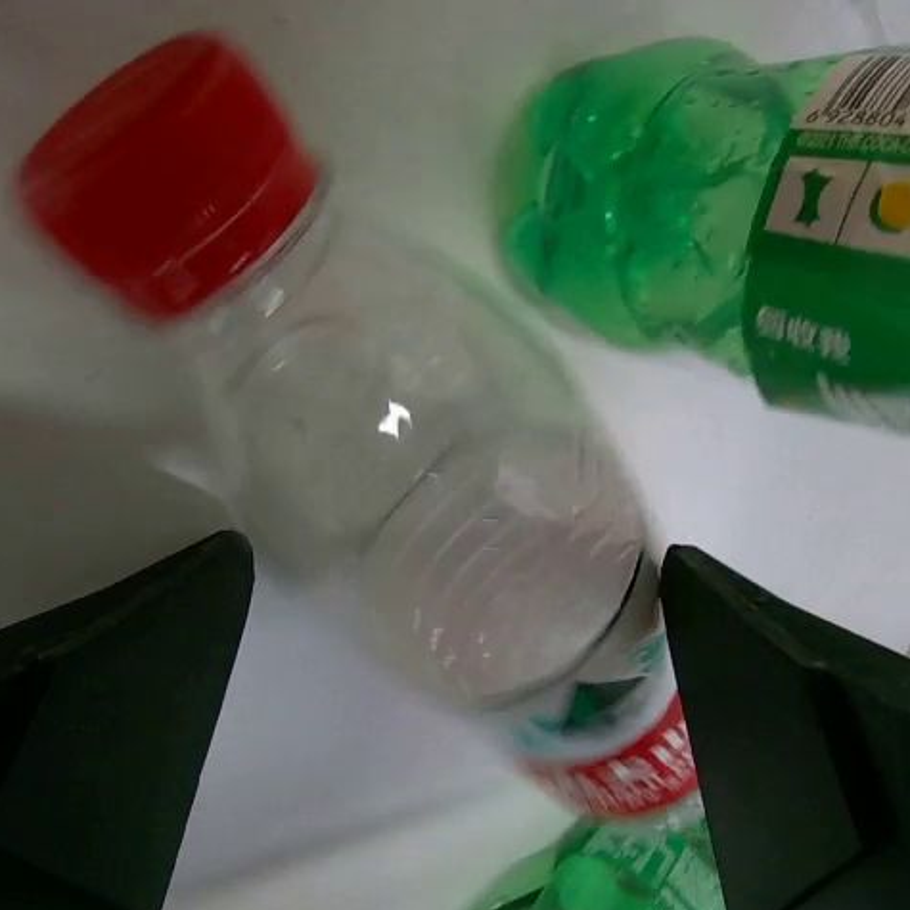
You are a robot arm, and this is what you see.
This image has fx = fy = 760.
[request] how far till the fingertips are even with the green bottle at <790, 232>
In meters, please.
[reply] About 0.013 m.
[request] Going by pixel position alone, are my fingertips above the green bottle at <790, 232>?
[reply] No.
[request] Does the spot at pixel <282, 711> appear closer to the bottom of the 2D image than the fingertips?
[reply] Yes.
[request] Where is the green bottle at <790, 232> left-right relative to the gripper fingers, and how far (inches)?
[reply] 2.0 in right to line up with the green bottle at <790, 232>.
